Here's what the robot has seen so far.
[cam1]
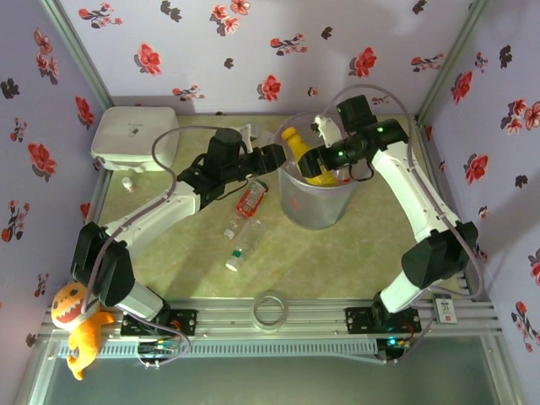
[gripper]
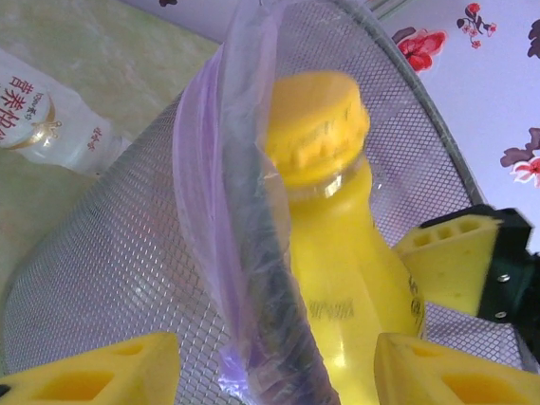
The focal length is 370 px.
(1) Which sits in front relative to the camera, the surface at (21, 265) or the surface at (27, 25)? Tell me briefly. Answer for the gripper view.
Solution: The surface at (21, 265) is closer.
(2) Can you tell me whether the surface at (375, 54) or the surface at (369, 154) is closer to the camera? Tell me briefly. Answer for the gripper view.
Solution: The surface at (375, 54) is closer to the camera.
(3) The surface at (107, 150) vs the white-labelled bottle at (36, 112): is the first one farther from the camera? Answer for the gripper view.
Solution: yes
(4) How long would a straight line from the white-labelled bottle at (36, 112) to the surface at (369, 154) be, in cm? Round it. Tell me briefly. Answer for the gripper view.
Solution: Roughly 25 centimetres in a straight line.
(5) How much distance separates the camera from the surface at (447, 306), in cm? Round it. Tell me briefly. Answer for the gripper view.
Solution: Maybe 20 centimetres.
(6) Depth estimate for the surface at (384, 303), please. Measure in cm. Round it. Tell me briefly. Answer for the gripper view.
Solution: Estimated at 13 centimetres.
